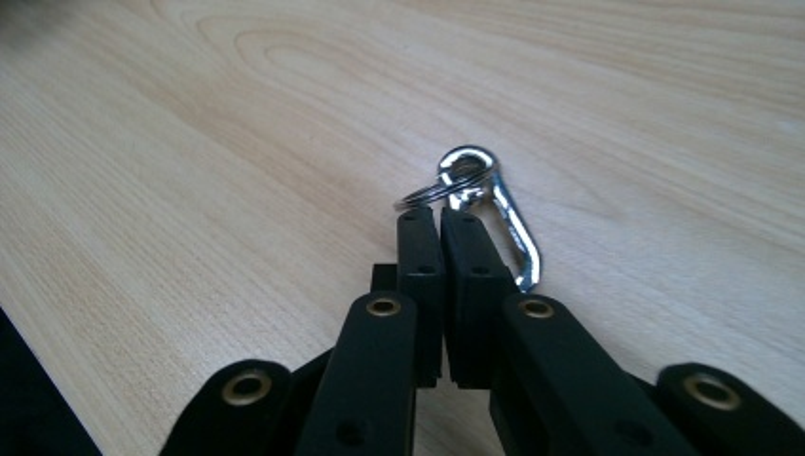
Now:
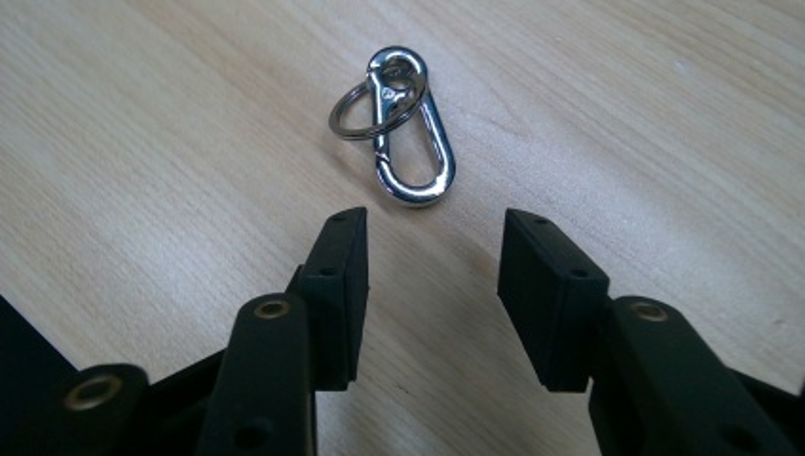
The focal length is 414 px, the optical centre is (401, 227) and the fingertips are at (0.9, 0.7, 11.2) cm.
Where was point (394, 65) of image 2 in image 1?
[465, 164]
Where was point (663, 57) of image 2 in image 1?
[761, 119]
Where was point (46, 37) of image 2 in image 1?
[153, 179]
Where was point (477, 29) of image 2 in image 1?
[543, 121]
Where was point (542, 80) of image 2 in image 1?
[623, 160]
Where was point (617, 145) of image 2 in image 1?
[733, 216]
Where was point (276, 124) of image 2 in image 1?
[349, 233]
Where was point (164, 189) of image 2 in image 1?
[242, 306]
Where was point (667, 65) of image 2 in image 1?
[768, 126]
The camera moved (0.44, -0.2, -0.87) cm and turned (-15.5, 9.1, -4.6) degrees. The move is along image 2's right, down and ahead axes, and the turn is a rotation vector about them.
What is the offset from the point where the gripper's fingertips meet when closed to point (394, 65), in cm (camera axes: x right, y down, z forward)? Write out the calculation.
Same point in image 1: (465, 164)
Lens distortion: small
Corrected for the turn = (465, 164) rotated by (15.5, -9.1, 4.6) degrees = (411, 46)
Parallax in y = 46 - 65 = -19 px
Pixels from centre = 46 - 227 = -181 px
Depth = (focal length * move down - pixels from centre * move ahead) / parallax = (414 * (-0.2) - (-181) * (-0.87)) / (-19) = (-82.8 - 157.47) / (-19) = -240.27 / (-19) = 12.6 cm
Right of the camera = (x - centre x) * depth / focal length = (394 - 401) * 12.6 / 414 = -0.2 cm
Down from the camera = (y - centre y) * depth / focal length = (65 - 227) * 12.6 / 414 = -4.9 cm
From the fingertips = (right, down, depth) - fingertips = (-0.2, -4.9, 12.6) - (0.9, 0.7, 11.2) = (-1.1, -5.6, 1.4) cm
Would the fingertips close on that exact spot? no
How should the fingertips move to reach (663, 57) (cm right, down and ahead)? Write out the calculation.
Same point in image 1: (761, 119)
Lens distortion: small
Corrected for the turn = (761, 119) rotated by (15.5, -9.1, 4.6) degrees = (698, 37)
Parallax in x = 698 - 663 = 35 px
Pixels from centre = 698 - 401 = 297 px
Depth = (focal length * move right - pixels from centre * move ahead) / parallax = (414 * 0.44 - 297 * (-0.87)) / 35 = (182.16 - (-258.39)) / 35 = 440.55 / 35 = 12.6 cm
Right of the camera = (x - centre x) * depth / focal length = (663 - 401) * 12.6 / 414 = 8.0 cm
Down from the camera = (y - centre y) * depth / focal length = (57 - 227) * 12.6 / 414 = -5.2 cm
From the fingertips = (right, down, depth) - fingertips = (8.0, -5.2, 12.6) - (0.9, 0.7, 11.2) = (7.1, -5.9, 1.4) cm
Would the fingertips close on that exact spot? no
